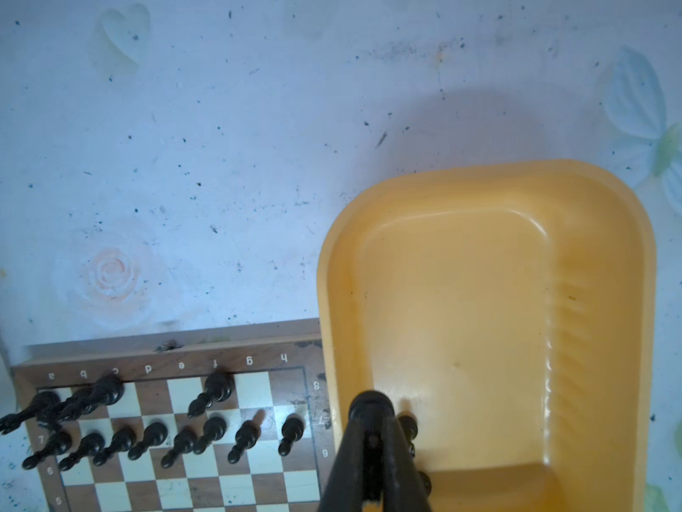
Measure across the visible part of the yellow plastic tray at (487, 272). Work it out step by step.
Physical size ≈ 16.2 cm
Opposite edges: (323, 336), (651, 336)
Size in the image = 651 - 323 = 328 px
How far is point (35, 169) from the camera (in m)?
0.206
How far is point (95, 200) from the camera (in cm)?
20.8
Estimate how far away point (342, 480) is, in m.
0.067
